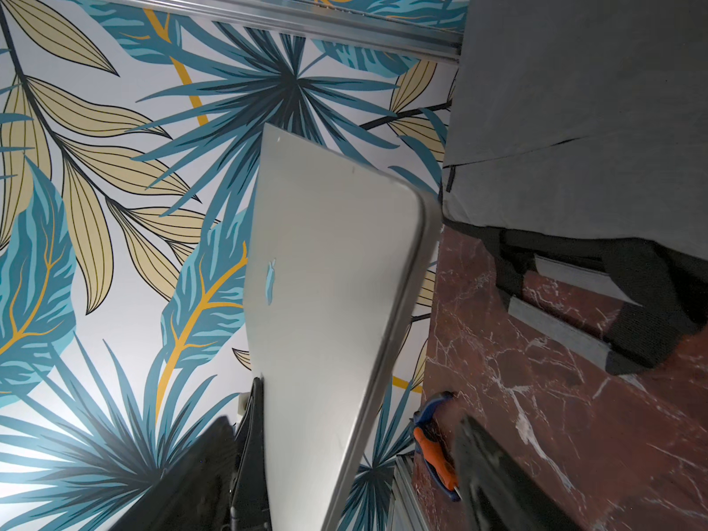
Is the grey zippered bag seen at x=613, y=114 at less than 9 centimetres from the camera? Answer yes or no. no
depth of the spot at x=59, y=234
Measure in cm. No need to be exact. 45
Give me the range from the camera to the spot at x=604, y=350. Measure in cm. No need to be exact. 23
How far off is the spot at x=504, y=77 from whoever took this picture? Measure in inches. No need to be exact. 12
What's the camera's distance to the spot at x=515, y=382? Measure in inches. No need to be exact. 13
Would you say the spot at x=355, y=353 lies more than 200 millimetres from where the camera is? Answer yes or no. no
